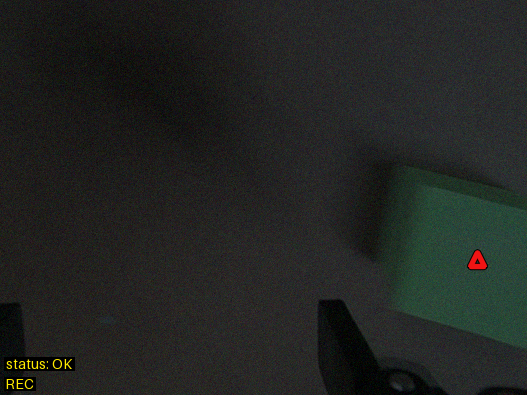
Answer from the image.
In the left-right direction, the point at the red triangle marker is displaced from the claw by 12.9 cm to the right.
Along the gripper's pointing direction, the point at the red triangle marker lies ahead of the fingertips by 5.0 cm.
